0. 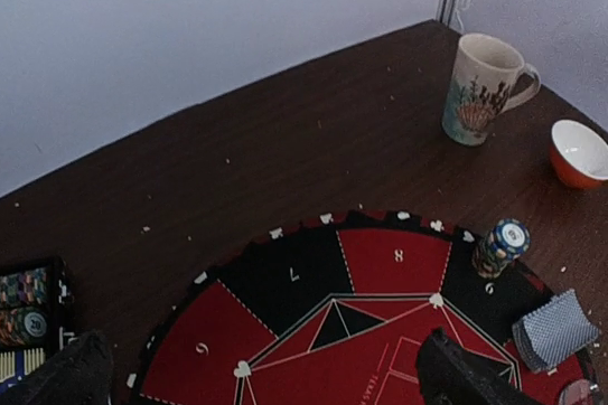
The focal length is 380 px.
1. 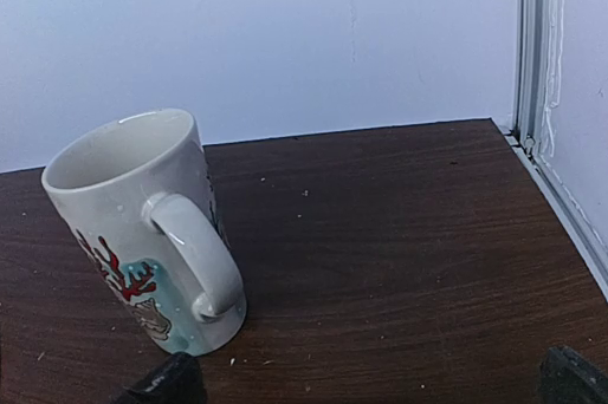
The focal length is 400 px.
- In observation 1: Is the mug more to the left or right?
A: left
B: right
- A: left
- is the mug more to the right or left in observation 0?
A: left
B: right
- B: right
